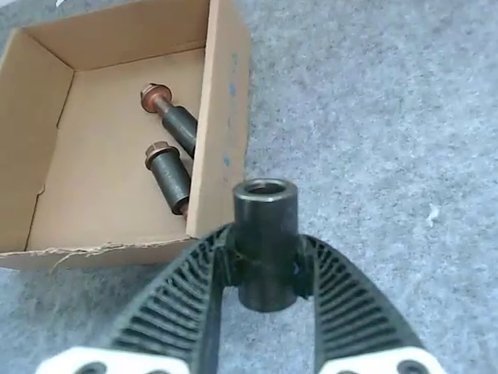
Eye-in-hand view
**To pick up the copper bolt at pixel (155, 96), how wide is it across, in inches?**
Approximately 0.7 inches

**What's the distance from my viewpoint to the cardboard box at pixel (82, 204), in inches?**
Approximately 10.0 inches

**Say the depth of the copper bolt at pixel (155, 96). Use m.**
Approximately 0.252 meters

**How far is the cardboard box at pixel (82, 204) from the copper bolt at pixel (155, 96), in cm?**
Approximately 8.3 centimeters

